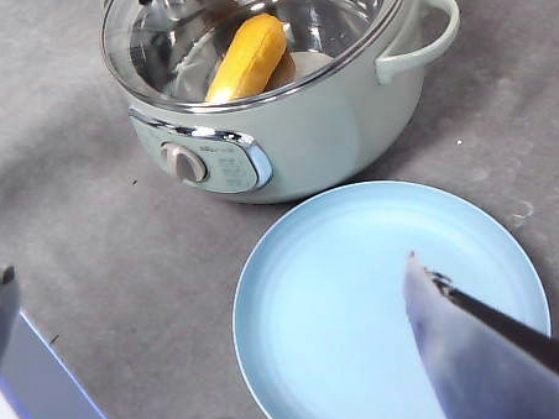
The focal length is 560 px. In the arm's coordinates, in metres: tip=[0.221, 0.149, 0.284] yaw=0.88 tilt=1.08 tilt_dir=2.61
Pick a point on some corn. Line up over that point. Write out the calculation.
Corn: at (244, 59)
Going straight down, the gripper lands: below the picture
Error right in the picture ≈ -0.026 m
Error up in the picture ≈ 0.305 m
Picture right, in the arm's axes = (cos(yaw), sin(yaw)) = (cos(0.88), sin(0.88)) = (0.637, 0.771)
Picture up, in the arm's axes = (-sin(yaw), cos(yaw)) = (-0.771, 0.637)
Move = error right * picture right + error up * picture up = -0.026 * (0.637, 0.771) + 0.305 * (-0.771, 0.637) = (-0.252, 0.174) m
Goal = tip + move = (0.221, 0.149) + (-0.252, 0.174) = (-0.031, 0.323) m
Length of the move = sqrt((-0.252)^2 + 0.174^2) = 0.306 m
Lined up before the move (within 0.02 m)? 0.306 >= 0.02, so no
